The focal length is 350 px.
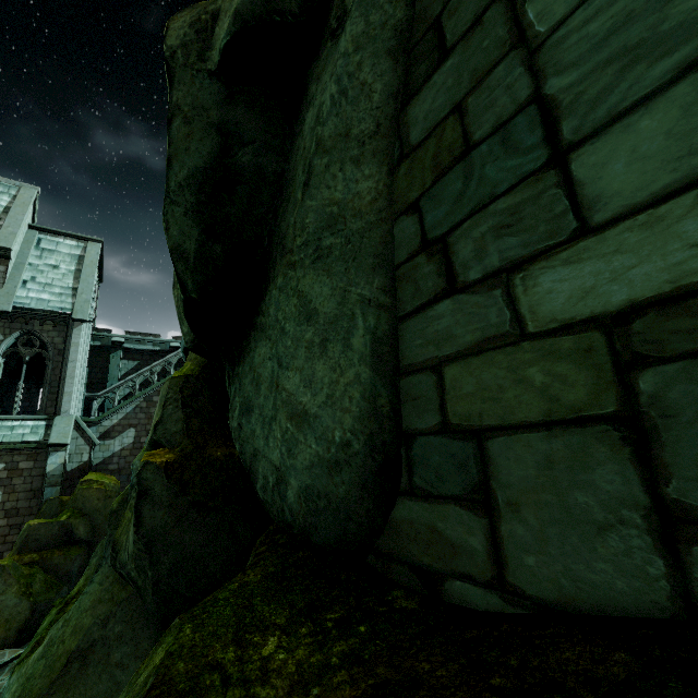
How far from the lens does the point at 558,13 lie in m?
1.90

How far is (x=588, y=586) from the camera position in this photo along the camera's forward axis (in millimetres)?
1545

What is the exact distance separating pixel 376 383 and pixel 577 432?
4.65 feet

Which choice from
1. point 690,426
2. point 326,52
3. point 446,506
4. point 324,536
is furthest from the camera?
point 326,52

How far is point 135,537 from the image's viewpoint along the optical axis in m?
5.16

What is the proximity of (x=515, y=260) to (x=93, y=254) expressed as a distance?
2639 centimetres

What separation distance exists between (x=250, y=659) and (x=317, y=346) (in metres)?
2.21

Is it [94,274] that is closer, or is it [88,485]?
[88,485]

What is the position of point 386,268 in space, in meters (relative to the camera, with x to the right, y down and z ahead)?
(0.31, -0.66, 2.89)

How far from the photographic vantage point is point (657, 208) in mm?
1467

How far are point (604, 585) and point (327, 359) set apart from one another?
7.52 feet

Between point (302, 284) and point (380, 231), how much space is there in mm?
1032

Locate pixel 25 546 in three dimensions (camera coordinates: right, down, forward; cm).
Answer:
(-1172, 717, 1265)

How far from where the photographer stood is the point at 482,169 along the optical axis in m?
2.22

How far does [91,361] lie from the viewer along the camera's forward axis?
21.5m

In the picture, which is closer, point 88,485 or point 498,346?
point 498,346

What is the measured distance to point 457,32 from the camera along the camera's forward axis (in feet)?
8.25

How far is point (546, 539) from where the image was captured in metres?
1.71

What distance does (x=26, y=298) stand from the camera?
58.7ft

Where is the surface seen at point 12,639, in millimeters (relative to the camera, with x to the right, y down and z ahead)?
(-9844, 8504, 10211)

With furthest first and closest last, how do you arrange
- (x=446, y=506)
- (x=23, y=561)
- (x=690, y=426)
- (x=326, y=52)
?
(x=23, y=561) → (x=326, y=52) → (x=446, y=506) → (x=690, y=426)

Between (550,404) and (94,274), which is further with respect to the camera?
(94,274)

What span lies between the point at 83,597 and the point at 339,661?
7.15 metres
